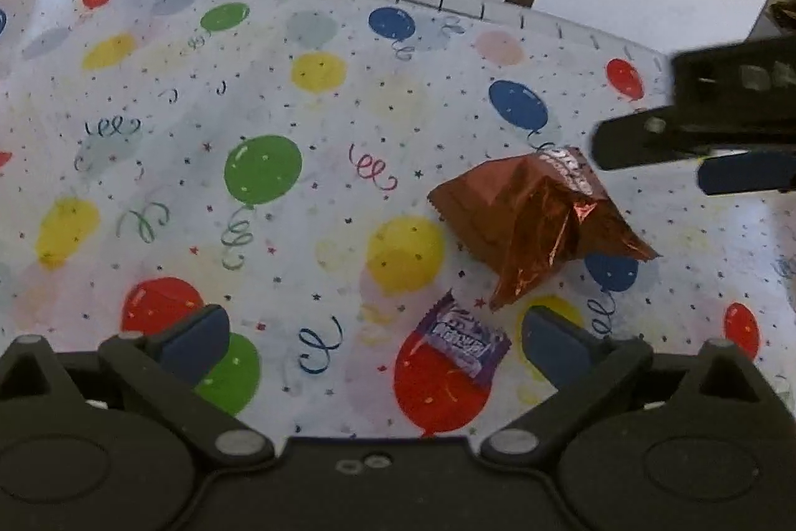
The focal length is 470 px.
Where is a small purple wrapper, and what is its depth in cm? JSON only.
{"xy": [476, 346], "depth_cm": 19.2}
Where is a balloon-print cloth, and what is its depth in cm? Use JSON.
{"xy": [241, 138], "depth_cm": 26.5}
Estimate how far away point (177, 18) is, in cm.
34.4
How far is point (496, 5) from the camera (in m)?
0.404
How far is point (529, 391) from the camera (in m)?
0.188
